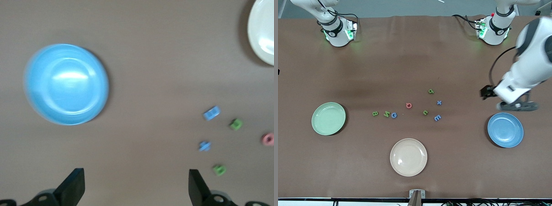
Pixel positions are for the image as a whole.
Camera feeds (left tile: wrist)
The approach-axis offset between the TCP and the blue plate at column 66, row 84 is 29.9 centimetres.
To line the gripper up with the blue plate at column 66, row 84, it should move 19.8 centimetres to the left and 10.5 centimetres up.
